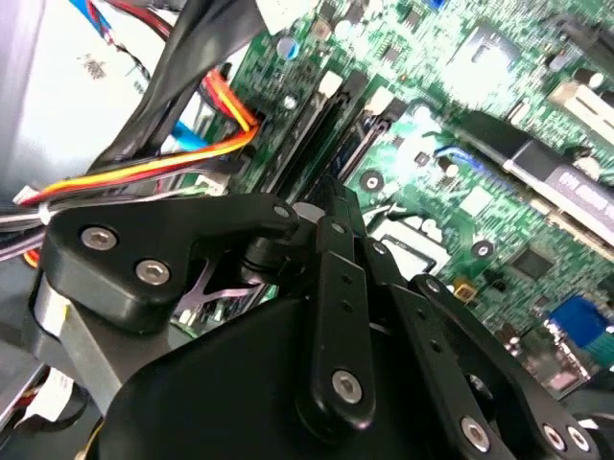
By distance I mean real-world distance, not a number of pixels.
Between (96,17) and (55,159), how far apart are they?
118 mm

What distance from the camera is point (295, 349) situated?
0.077 m

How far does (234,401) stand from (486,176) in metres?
0.170

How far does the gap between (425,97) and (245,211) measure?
0.107 m

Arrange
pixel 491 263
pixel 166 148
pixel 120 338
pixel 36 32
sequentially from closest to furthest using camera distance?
1. pixel 120 338
2. pixel 166 148
3. pixel 36 32
4. pixel 491 263

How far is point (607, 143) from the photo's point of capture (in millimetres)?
168

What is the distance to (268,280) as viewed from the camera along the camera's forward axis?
116 millimetres

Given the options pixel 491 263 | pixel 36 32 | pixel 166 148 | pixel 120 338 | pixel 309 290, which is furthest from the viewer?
pixel 491 263

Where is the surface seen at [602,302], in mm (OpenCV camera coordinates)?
(173, 44, 220)

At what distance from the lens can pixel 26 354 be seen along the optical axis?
15.5cm

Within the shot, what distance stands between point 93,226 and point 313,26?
0.404 feet

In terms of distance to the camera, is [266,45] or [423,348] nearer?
[423,348]

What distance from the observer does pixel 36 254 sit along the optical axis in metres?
0.180

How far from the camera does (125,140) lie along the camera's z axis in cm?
12.3

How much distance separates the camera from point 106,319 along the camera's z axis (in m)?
0.071

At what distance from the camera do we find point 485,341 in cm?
10.8

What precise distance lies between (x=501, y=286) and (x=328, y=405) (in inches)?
7.32

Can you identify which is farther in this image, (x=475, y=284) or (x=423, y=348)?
(x=475, y=284)

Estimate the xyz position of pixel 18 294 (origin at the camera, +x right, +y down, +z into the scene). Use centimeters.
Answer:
(-14.0, 3.3, 18.3)

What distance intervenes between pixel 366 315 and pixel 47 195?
12.1 centimetres

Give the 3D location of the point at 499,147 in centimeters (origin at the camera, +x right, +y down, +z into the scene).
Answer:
(6.1, -2.5, 12.0)

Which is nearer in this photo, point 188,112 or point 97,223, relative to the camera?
point 97,223

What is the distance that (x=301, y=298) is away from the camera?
0.304 feet
